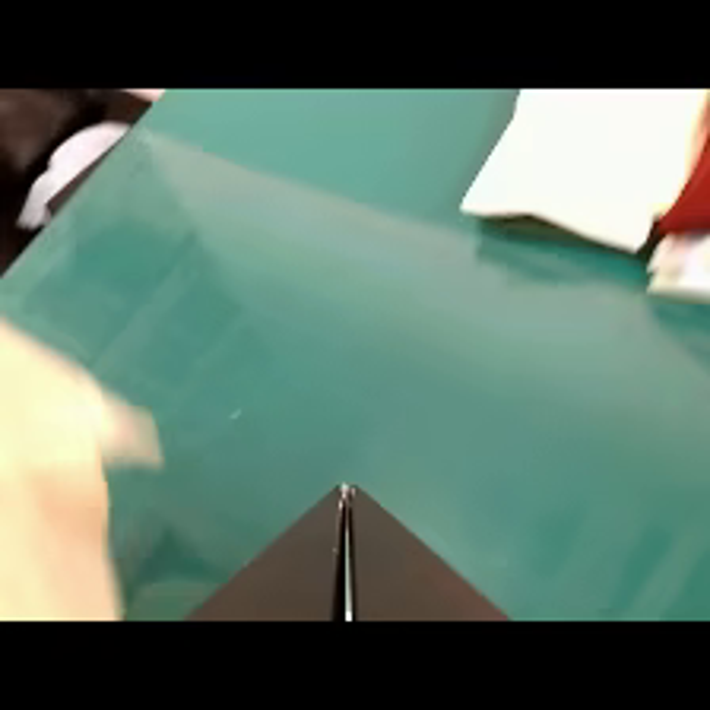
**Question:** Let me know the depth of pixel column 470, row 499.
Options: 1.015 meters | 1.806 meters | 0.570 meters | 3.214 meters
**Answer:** 0.570 meters

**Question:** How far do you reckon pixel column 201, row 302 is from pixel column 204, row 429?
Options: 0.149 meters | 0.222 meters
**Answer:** 0.149 meters

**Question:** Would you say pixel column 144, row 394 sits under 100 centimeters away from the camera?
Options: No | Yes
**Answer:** Yes

